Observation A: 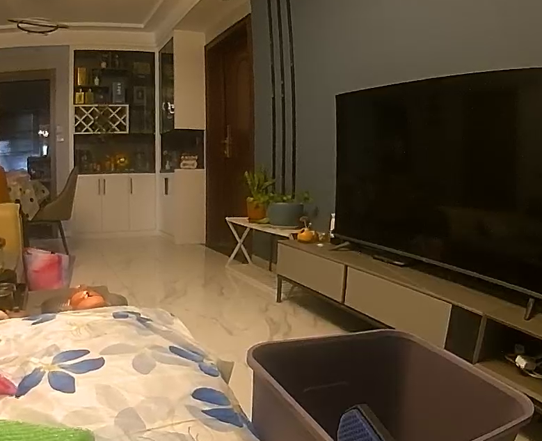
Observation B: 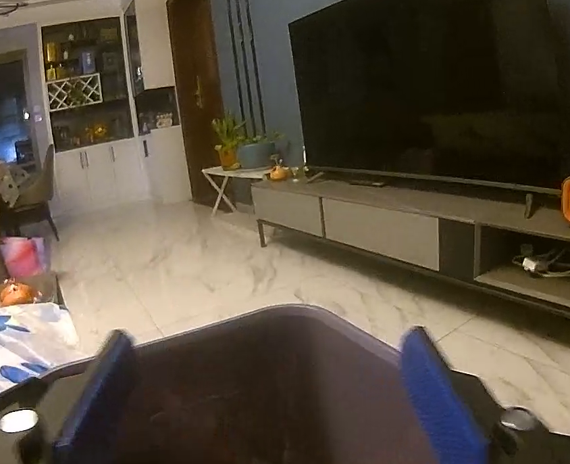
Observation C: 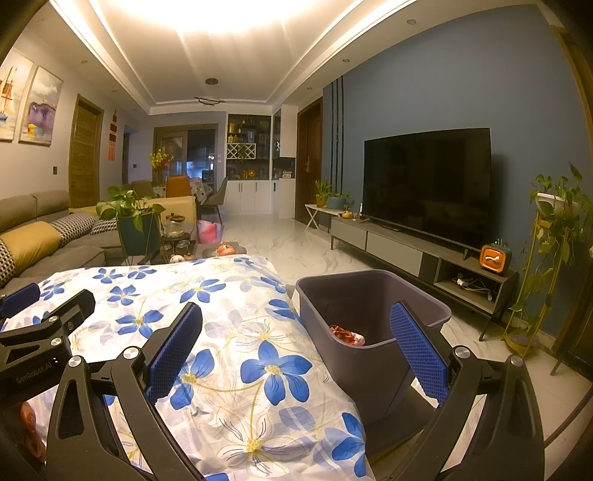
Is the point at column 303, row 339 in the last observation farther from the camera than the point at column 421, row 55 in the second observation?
no
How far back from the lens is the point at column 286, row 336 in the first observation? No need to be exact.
around 2.1 meters
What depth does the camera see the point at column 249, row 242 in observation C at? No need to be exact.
around 3.0 meters
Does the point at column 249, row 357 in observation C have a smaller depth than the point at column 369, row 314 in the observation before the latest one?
yes
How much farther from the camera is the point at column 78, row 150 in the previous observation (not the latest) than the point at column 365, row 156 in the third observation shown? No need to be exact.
2.2 meters
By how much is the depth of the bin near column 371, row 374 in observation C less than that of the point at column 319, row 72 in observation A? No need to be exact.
2.6 meters
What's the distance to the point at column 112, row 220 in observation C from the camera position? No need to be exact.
around 1.7 meters
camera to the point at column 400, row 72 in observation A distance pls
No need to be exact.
around 2.2 meters
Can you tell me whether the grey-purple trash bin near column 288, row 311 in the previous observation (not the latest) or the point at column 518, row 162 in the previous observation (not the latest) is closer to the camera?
the grey-purple trash bin near column 288, row 311 in the previous observation (not the latest)
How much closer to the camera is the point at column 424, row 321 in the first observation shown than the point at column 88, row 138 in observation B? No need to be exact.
2.9 meters
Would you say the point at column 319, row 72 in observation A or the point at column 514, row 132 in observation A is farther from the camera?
the point at column 319, row 72 in observation A
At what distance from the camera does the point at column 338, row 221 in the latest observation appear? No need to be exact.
around 2.5 meters
